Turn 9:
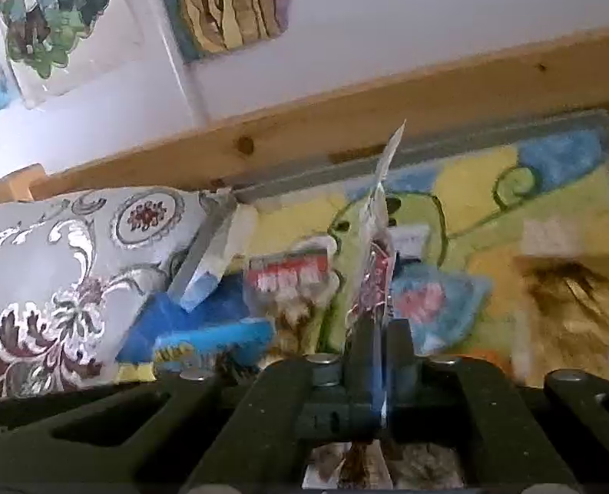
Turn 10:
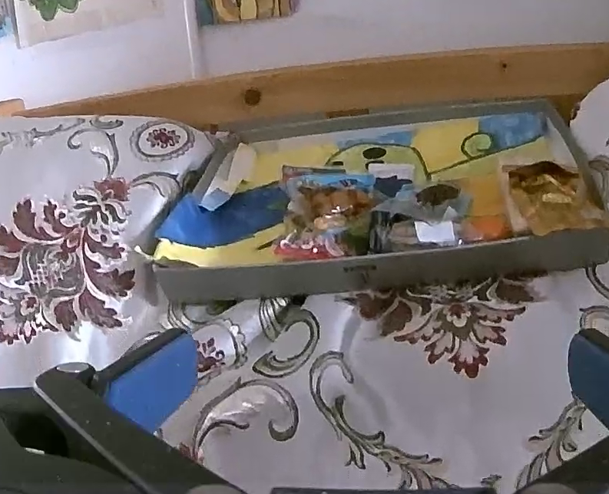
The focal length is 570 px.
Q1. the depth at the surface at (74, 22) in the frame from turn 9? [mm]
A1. It's about 649 mm away.

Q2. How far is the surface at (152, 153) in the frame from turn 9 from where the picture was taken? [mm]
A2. The depth is 600 mm.

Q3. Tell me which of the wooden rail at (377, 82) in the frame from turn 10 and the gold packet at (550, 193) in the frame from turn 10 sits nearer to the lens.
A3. Looks like the gold packet.

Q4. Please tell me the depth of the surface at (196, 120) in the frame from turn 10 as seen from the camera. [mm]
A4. Its depth is about 669 mm.

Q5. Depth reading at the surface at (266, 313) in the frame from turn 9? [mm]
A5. 389 mm, roughly.

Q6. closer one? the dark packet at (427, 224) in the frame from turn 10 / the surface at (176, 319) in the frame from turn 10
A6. Pretty sure it's the dark packet at (427, 224) in the frame from turn 10.

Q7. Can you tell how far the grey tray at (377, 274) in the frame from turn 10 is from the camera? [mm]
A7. That's 410 mm.

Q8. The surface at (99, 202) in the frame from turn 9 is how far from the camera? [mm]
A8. I'd say 550 mm.

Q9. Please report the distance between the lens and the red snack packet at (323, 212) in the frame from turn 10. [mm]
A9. It's 447 mm away.

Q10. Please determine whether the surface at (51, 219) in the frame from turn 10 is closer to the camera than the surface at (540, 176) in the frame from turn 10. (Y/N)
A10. N

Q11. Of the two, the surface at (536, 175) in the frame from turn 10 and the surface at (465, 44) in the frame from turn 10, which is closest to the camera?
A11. The surface at (536, 175) in the frame from turn 10 is in front.

